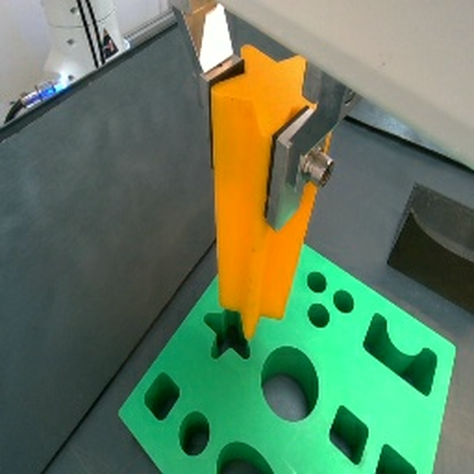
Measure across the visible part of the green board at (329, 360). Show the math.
Physical size ≈ 28.3 cm
Opposite edges: (156, 360), (452, 360)
Size in the image = 452 − 156 = 296 px
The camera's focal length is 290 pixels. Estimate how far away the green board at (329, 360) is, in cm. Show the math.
Distance = focal length × physical size ÷ size in the image = 290 × 28.3 ÷ 296 = 27.7 cm
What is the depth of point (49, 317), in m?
0.28
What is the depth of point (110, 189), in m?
0.33
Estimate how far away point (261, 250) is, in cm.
17.0
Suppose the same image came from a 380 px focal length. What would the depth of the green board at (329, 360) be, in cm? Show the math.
Distance = focal length × physical size ÷ size in the image = 380 × 28.3 ÷ 296 = 36.3 cm
